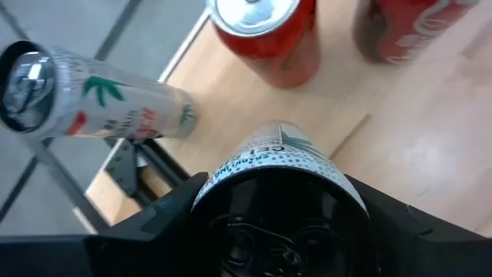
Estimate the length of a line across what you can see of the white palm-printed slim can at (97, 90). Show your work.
True size ≈ 5.1 cm
Edge pixels: (88, 135), (103, 62)
Size in pixels = √((103 - 88)² + (135 - 62)²) = 75 px
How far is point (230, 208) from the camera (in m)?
0.071
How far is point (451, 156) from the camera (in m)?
0.244
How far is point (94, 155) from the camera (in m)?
1.502
